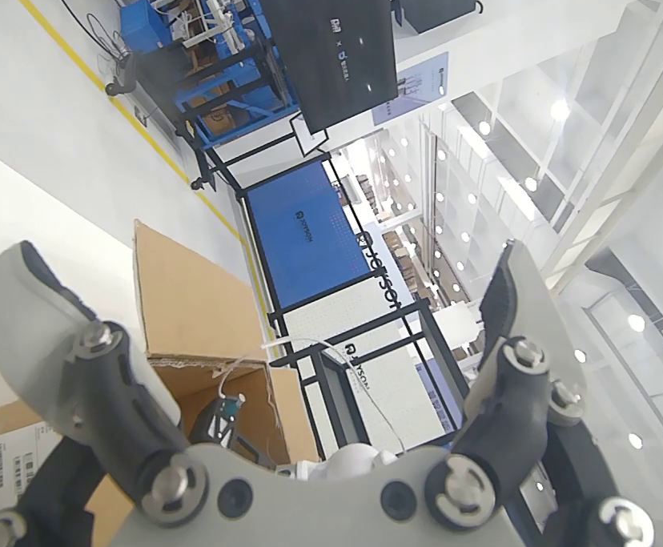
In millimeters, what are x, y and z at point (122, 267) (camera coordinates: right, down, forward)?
(-326, -9, 586)

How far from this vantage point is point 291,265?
3678mm

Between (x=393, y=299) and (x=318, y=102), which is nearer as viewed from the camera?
(x=318, y=102)

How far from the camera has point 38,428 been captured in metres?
0.295

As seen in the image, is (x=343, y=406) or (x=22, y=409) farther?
(x=343, y=406)

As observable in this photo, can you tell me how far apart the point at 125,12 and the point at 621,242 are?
9.810m

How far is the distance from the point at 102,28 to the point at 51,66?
3.224 feet

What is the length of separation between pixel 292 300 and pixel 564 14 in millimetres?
3943

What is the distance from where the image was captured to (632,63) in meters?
5.541

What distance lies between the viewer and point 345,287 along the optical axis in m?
3.505

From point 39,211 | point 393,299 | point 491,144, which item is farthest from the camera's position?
point 491,144

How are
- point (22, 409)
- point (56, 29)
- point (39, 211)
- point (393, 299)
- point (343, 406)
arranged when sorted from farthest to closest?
point (393, 299) > point (56, 29) > point (343, 406) > point (39, 211) > point (22, 409)

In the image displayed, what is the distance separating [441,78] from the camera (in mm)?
3675

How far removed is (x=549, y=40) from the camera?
3.776 m

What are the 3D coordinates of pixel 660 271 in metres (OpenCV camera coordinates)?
(6.691, -0.012, 7.713)

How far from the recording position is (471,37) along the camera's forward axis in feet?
11.146

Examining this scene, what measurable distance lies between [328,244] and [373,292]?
636mm

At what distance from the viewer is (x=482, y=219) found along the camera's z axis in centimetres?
840.8

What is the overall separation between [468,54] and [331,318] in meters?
2.884

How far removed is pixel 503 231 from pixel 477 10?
19.019 ft

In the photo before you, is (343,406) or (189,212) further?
(189,212)

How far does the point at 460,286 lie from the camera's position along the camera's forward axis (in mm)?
8659

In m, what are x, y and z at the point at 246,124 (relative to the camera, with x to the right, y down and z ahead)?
(-0.771, -1.339, 3.312)
